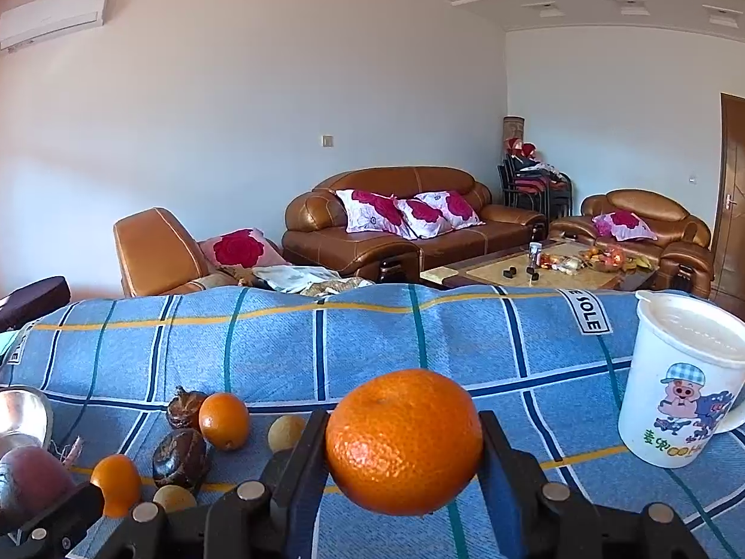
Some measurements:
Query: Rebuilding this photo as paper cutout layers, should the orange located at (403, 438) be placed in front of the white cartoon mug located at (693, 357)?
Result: Yes
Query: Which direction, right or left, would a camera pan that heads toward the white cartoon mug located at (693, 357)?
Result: Right
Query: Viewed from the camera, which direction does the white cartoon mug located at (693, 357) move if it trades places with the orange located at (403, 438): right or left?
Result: Left
